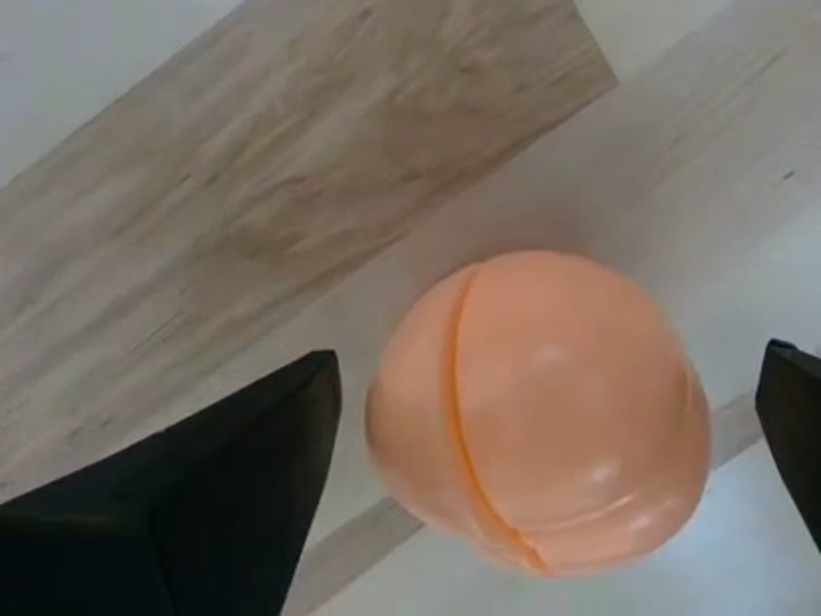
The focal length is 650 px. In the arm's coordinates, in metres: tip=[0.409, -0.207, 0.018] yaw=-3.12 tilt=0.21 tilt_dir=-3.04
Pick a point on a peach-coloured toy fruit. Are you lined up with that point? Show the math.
Peach-coloured toy fruit: pixel (539, 405)
Going straight down, the gripper lands at: (544, 376)
Offset right in the picture ≈ -0.007 m
Offset up in the picture ≈ 0.008 m (measured parallel to the ground, though from here the point appears below the landing spot)
Picture right, in the arm's axes = (cos(yaw), sin(yaw)) = (cos(-3.12), sin(-3.12)) = (-1.000, -0.022)
Picture up, in the arm's axes = (-sin(yaw), cos(yaw)) = (0.022, -1.000)
Move = offset right × picture right + offset up × picture up = -0.007 × (-1.000, -0.022) + 0.008 × (0.022, -1.000) = (0.007, -0.008) m
Target = tip + move = (0.409, -0.207) + (0.007, -0.008) = (0.416, -0.215) m
Distance to move = √(0.007² + (-0.008)²) = 0.011 m
Lined up (within 0.02 m)? 0.011 < 0.02, so yes
